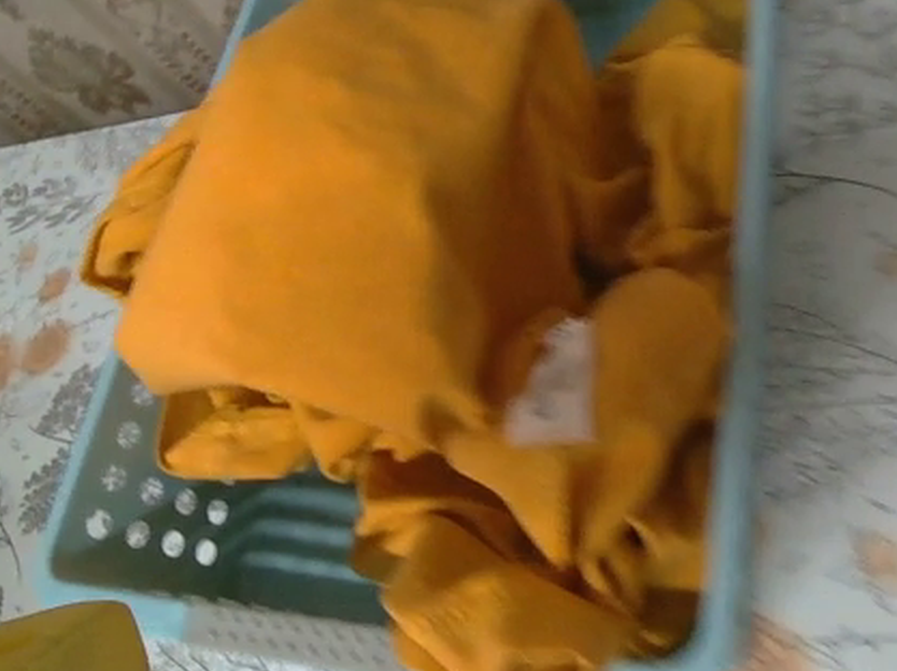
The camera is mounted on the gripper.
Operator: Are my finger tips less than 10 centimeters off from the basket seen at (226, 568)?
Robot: Nope
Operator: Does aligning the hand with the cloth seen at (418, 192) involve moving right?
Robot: Nope
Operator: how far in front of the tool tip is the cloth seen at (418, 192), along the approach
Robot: About 117 millimeters
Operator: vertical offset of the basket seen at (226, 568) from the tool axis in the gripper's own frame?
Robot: Down by 147 millimeters
